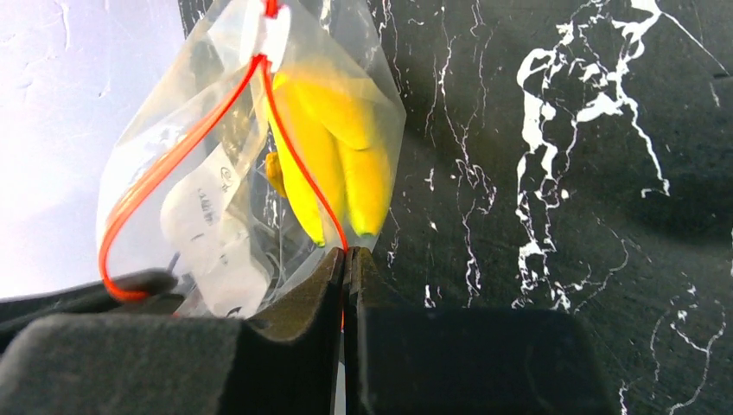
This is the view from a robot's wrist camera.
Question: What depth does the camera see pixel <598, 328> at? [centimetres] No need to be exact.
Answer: 20 cm.

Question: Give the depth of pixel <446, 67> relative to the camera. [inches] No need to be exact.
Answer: 9 in.

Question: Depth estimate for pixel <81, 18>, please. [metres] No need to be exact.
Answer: 0.52 m.

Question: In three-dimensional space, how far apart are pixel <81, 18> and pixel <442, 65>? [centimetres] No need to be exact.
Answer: 57 cm.

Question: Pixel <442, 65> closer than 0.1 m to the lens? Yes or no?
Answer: No.

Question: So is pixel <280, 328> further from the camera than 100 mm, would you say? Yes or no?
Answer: No.

